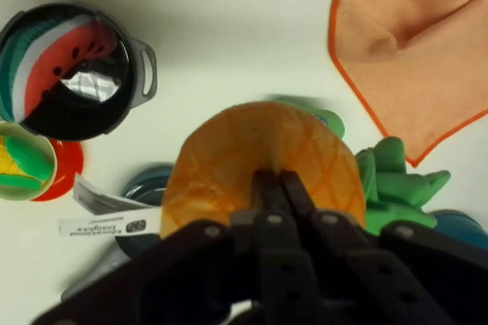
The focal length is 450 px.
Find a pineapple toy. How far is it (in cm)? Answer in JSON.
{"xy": [262, 136], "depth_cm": 17.4}
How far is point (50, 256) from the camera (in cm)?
51.8
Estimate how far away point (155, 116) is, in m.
0.474
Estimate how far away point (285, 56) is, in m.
0.467
